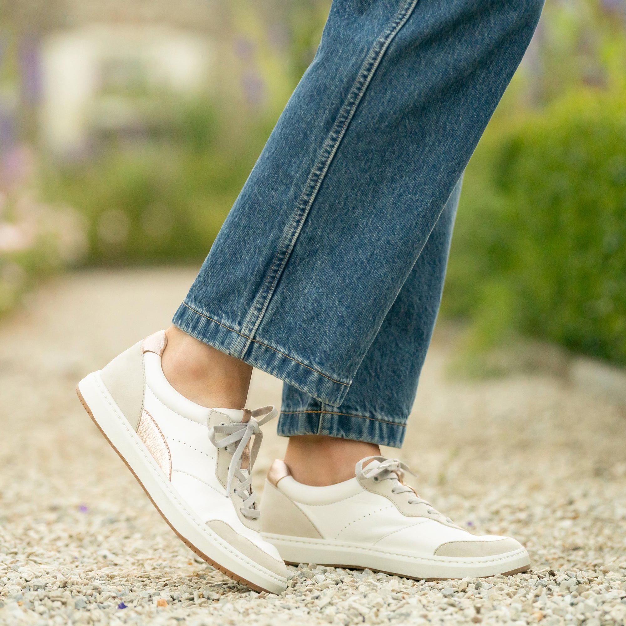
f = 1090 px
The white leather sneaker at x=377, y=527 — how wide is it in reality in centimeters?
Answer:
It's about 11.4 cm across.
Please, the length of the white midsole at x=391, y=559 in centimeters?
Answer:
Roughly 27.3 cm.
Along whichever side is longest, how long is the frayed denim cuff at x=259, y=355 in centimeters?
Answer:
17.6 cm, roughly.
How far does the white leather sneaker at x=377, y=527 extend at its longest in centimeters?
Answer:
Around 28.5 cm long.
Estimate the real-world distance between the shoelace at x=237, y=454 and the frayed denim cuff at x=259, y=355. Answer in centimeters.
Answer:
Around 11.2 cm.
The white midsole at x=391, y=559 to the white leather sneaker at x=377, y=527, how far in centimeters?
Answer:
3.4 cm
